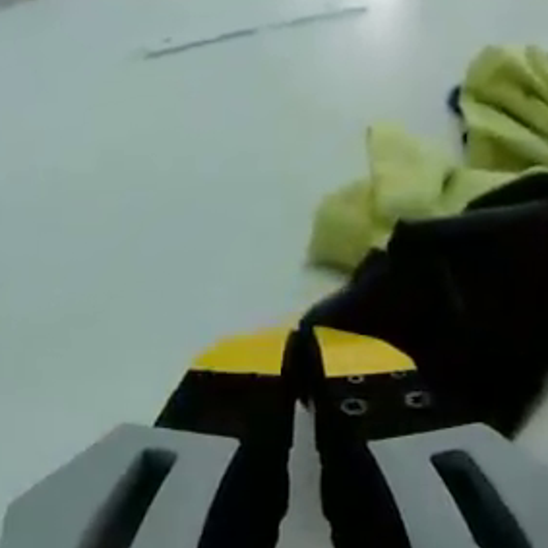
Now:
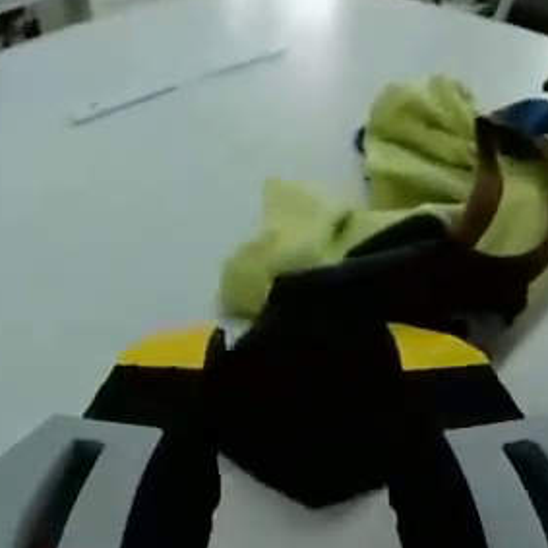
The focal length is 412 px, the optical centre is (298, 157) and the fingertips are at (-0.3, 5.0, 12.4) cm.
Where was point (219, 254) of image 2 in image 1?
[313, 201]
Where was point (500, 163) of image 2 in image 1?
out of view
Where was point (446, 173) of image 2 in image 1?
[545, 143]
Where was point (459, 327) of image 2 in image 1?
out of view
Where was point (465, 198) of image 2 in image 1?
out of view
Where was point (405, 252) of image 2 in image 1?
[534, 207]
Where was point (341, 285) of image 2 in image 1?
[461, 238]
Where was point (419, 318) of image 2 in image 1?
[535, 283]
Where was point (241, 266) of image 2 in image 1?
[336, 213]
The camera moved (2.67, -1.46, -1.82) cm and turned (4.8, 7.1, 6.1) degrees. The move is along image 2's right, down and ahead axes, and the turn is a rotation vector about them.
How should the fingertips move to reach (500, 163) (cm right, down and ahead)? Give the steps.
Same point in image 1: out of view, so can't triangulate
Depth by eye ≈ 24.7 cm
Right of the camera ≈ 13.3 cm
Down from the camera ≈ 0.4 cm
Offset = (right, down, depth) − fingertips = (13.3, 0.4, 24.7) − (-0.3, 5.0, 12.4) = (13.6, -4.6, 12.3) cm
Is that point where the fingertips would close? no
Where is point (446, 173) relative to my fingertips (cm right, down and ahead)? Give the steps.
Same point in image 1: (545, 143)
Lens distortion: too large to triangulate
Depth by eye ≈ 27.2 cm
Right of the camera ≈ 10.2 cm
Down from the camera ≈ 1.1 cm
Offset = (right, down, depth) − fingertips = (10.2, 1.1, 27.2) − (-0.3, 5.0, 12.4) = (10.5, -3.9, 14.8) cm
Is that point where the fingertips would close? no
